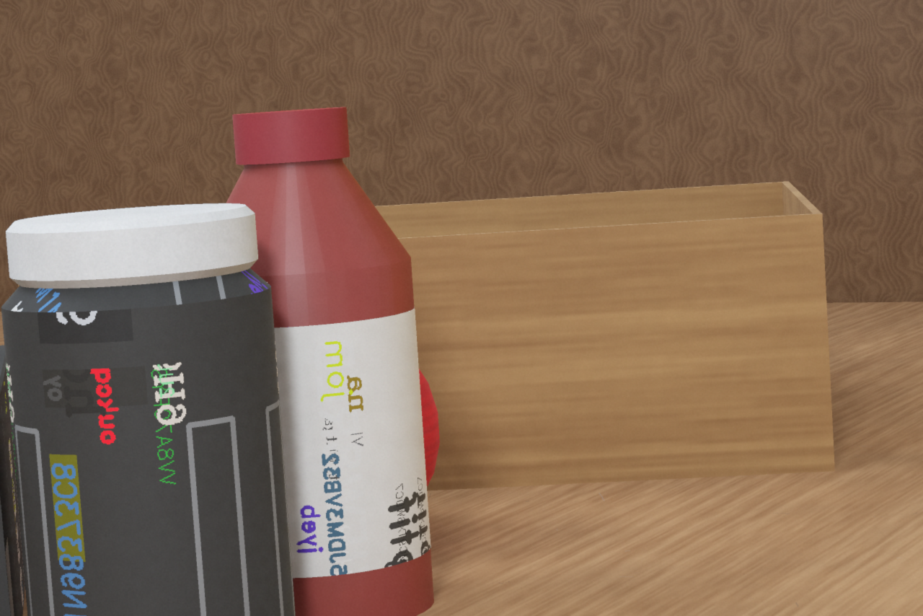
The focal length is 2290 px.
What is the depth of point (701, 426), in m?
0.77
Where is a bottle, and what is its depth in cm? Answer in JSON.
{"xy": [339, 369], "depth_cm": 58.0}
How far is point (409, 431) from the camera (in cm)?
59.6
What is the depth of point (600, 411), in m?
0.77
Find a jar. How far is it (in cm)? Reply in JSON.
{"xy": [146, 415], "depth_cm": 52.2}
